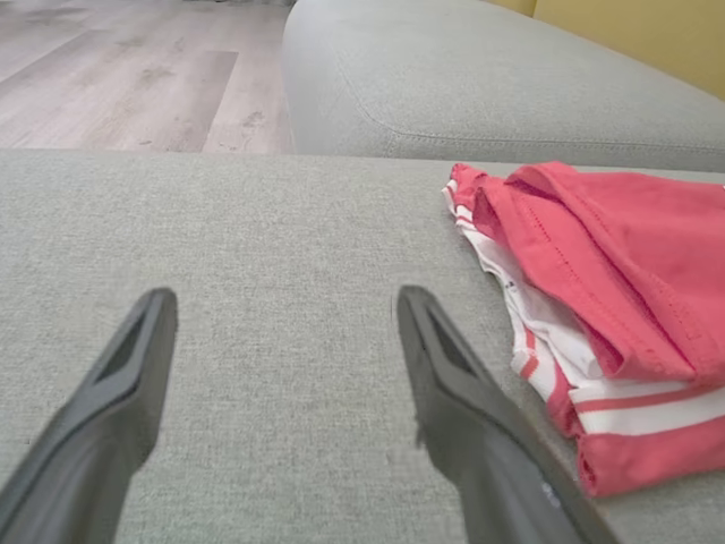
> Say the depth of the garment near (668, 282).
The depth of the garment near (668, 282) is 240 mm.
> Looking from the camera, how much further away is point (276, 24) than point (435, 262)?
The depth gap between point (435, 262) and the farther point (276, 24) is 2487 mm.
> Give me the range from the camera to point (171, 272).
In camera coordinates, point (171, 272) has a depth of 251 mm.
> Is point (706, 525) less than 80 mm out from the lens?
No
> Kindly provide the distance between the garment near (668, 282) and point (435, 262).
The actual distance between the garment near (668, 282) and point (435, 262) is close to 97 mm.
> Check which of point (196, 485) and point (477, 292) is farther from the camera.
Ranking point (196, 485) and point (477, 292) by depth, the farther comes out as point (477, 292).
> Estimate how far from the lens point (71, 464) is.
In this image, the depth of point (71, 464) is roughly 64 mm.
